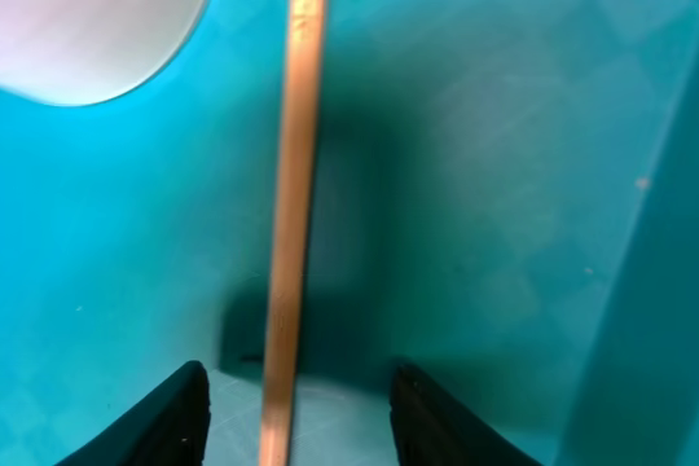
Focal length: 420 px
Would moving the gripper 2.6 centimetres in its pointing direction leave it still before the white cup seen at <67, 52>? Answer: no
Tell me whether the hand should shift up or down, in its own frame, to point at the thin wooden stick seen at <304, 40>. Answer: up
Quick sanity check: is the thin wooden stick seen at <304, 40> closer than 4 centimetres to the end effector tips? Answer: no
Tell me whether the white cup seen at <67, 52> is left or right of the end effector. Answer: left
